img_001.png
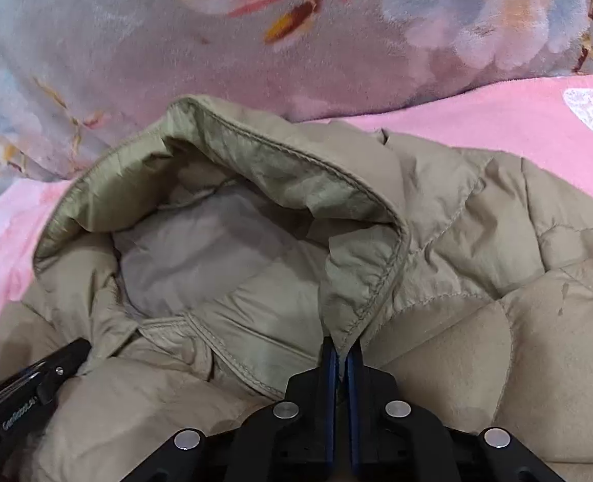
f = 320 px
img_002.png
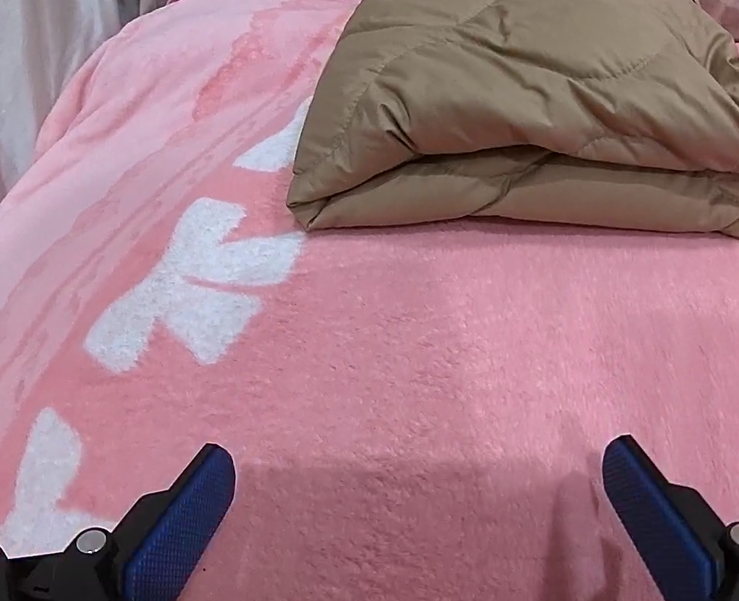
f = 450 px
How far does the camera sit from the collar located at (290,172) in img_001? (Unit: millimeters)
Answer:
Approximately 117mm.
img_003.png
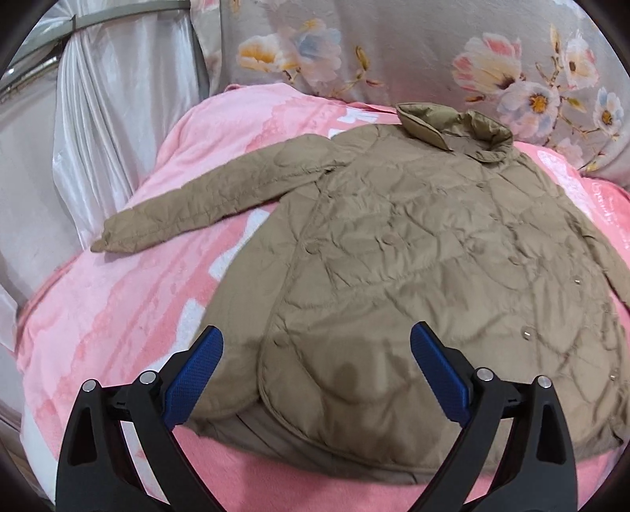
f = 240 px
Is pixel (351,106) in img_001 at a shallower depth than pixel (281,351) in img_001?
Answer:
no
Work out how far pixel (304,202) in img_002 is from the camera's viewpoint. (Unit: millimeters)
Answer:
Maybe 203mm.
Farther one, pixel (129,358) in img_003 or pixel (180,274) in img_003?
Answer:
Pixel (180,274) in img_003, by depth.
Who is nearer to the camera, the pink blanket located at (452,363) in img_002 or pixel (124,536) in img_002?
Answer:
Pixel (124,536) in img_002 sits closer.
